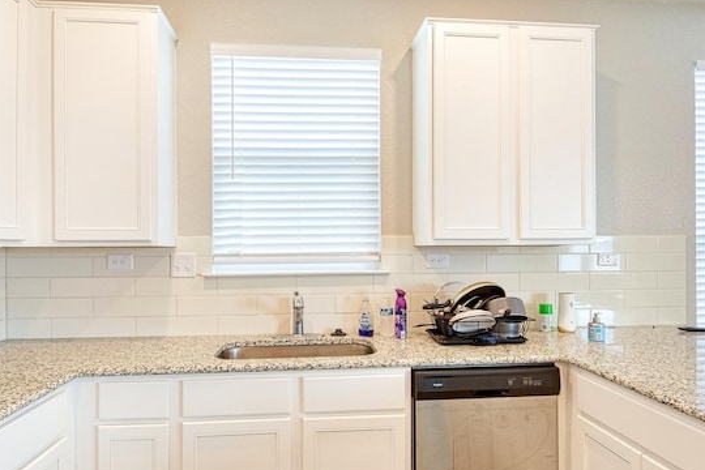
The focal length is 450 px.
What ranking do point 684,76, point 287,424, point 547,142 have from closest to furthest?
point 287,424 < point 547,142 < point 684,76

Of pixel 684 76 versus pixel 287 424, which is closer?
pixel 287 424

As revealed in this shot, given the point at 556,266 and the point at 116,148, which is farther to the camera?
the point at 556,266

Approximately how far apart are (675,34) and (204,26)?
8.63ft

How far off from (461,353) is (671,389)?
73 centimetres

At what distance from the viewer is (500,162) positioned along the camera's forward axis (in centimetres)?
221

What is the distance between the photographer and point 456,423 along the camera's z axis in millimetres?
1810

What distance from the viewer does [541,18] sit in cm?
257

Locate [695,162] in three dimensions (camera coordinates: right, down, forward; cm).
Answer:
(195, -41, 261)

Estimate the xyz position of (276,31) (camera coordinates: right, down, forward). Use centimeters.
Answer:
(-40, -107, 242)

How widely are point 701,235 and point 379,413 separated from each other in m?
2.18

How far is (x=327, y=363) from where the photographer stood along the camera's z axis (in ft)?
5.93

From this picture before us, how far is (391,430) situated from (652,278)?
1.79 metres

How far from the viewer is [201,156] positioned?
2370 mm

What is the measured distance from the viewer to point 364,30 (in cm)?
246

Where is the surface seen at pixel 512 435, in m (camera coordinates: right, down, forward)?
(0.65, 0.82, 1.83)

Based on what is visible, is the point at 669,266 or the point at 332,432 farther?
the point at 669,266

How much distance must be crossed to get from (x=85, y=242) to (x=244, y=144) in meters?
0.89

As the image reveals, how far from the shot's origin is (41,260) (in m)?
2.25

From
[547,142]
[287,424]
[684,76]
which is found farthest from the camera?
[684,76]

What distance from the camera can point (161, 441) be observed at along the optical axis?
1.73 m

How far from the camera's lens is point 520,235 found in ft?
7.30

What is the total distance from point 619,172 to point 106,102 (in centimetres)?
265
